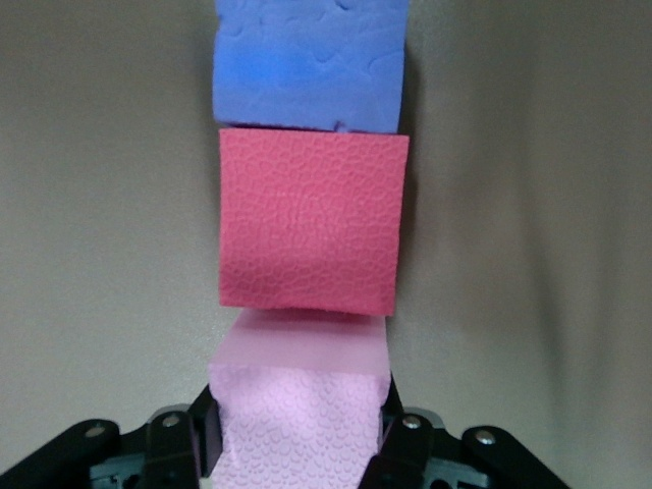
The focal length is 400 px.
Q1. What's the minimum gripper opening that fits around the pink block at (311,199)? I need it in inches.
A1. about 2.3 in

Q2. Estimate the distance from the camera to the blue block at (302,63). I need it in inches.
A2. about 4.8 in

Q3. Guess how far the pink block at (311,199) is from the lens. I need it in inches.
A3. about 5.1 in

